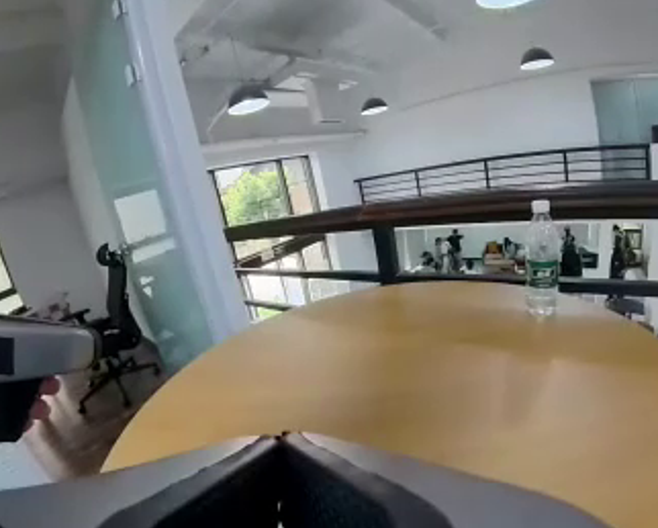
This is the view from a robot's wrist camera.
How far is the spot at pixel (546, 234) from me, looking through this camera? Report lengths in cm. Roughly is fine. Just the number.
54

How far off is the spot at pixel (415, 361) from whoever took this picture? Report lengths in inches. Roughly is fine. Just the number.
21

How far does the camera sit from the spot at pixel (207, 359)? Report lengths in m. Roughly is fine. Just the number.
0.69

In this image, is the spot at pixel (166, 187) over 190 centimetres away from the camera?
No.

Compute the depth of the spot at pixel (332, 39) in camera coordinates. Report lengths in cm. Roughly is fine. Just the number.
453

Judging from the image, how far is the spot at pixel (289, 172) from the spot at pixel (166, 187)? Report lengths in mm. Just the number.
5406

